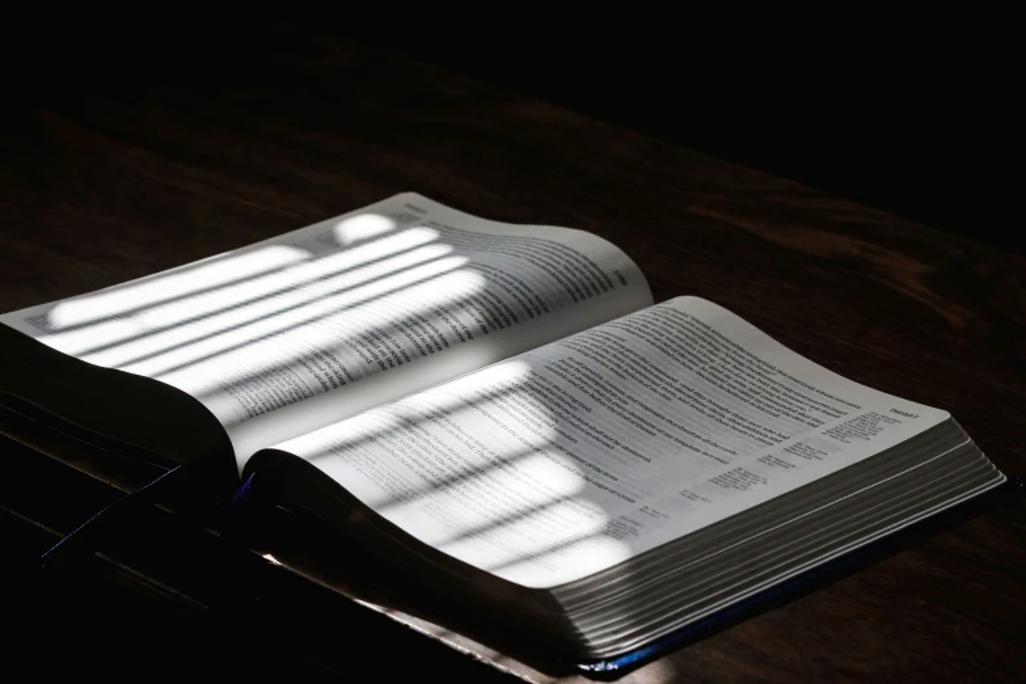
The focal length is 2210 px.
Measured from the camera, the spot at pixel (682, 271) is 91.9 centimetres away.
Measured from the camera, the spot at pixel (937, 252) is 94.8 centimetres away.
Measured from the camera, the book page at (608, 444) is 77.2 centimetres away.
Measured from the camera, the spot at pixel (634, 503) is 74.3 centimetres away.
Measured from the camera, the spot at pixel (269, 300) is 85.7 centimetres away.
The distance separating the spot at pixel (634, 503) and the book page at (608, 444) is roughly 3.5 centimetres.
